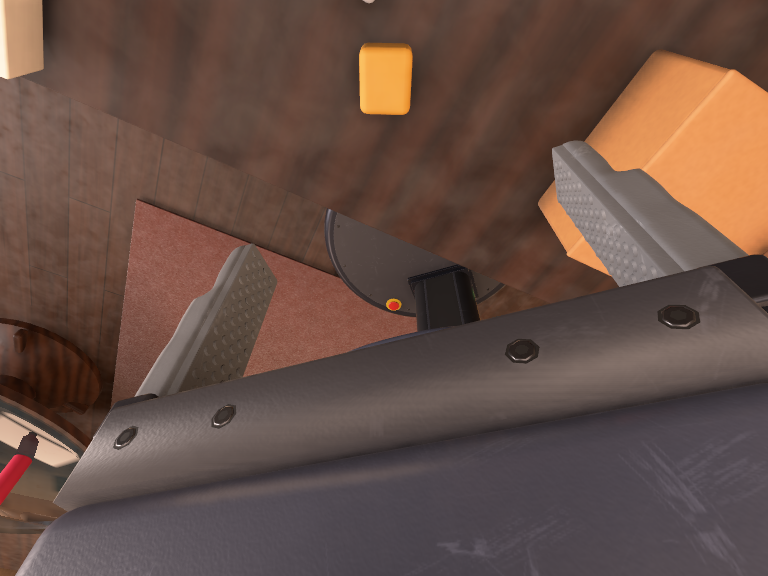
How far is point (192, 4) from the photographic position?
0.31m

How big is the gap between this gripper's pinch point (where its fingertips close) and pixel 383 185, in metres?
0.26

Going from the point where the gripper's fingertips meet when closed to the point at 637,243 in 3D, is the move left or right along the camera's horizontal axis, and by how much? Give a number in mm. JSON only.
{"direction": "right", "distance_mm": 48}

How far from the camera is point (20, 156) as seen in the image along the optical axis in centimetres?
129.4

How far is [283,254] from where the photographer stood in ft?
4.92

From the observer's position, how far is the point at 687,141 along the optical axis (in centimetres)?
27.6

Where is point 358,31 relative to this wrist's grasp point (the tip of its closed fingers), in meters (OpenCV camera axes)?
(-0.025, -0.174, 0.168)

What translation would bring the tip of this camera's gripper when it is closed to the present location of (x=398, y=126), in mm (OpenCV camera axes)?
(7, -117, 211)

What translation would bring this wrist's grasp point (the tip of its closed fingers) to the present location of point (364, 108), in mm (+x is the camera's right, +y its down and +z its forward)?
(-21, -118, 175)

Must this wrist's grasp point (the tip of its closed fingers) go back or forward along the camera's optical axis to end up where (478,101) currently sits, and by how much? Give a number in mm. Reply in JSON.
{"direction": "forward", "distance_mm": 198}

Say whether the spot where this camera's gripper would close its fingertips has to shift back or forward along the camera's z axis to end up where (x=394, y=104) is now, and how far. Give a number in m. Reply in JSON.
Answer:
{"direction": "forward", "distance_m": 0.172}

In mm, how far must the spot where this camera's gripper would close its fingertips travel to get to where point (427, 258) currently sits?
1048

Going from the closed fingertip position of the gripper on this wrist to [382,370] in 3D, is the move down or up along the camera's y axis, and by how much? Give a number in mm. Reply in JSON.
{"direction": "down", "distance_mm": 38}

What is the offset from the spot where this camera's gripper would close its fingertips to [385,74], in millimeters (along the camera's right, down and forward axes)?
(-4, -136, 159)

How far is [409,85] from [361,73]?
38 millimetres

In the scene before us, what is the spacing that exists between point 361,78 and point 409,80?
3.7 centimetres

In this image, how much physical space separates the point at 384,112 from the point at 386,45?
1.82 inches

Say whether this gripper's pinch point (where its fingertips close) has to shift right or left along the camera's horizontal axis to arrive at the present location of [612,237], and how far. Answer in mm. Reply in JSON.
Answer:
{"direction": "right", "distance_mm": 50}

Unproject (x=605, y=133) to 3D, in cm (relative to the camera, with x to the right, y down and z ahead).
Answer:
(18.3, -12.8, 34.4)

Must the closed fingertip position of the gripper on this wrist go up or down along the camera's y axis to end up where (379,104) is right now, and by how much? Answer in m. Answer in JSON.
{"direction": "up", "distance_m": 0.120}
